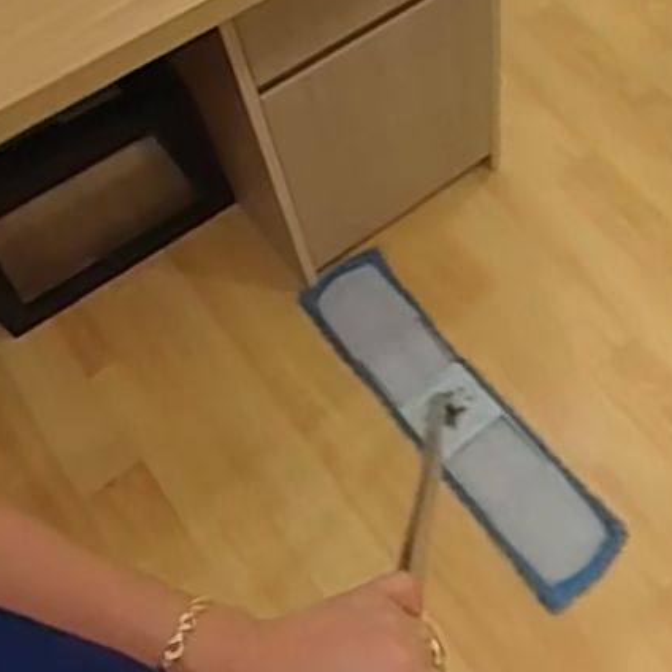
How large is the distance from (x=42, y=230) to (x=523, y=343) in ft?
2.735

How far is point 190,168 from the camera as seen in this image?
5.213 feet

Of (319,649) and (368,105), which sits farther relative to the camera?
(368,105)

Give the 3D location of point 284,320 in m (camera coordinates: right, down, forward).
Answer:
(-0.076, -0.028, 1.534)

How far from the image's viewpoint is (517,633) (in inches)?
50.80

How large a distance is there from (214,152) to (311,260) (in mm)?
228

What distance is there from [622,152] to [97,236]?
2.998 feet

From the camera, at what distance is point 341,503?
1.380 metres

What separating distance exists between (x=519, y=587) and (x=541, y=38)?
94.2cm

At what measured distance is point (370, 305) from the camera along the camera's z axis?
58.71 inches

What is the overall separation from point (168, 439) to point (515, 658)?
0.602 meters

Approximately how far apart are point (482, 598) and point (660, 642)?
0.239m

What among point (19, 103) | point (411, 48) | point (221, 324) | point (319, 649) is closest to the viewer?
point (319, 649)

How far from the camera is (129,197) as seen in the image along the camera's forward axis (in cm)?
165.5

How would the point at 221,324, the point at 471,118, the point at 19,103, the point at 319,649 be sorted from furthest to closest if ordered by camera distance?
the point at 221,324 > the point at 471,118 > the point at 19,103 > the point at 319,649

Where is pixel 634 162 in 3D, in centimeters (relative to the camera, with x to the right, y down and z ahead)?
(51.5, -29.7, 156.0)

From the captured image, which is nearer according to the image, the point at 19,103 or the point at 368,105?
the point at 19,103

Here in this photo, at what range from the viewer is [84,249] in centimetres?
170.5

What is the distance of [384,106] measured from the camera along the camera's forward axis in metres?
1.353

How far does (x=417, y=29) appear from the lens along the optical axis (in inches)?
48.20

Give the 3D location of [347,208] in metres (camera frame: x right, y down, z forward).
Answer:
(0.021, -0.204, 1.511)

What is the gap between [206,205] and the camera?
1653 mm
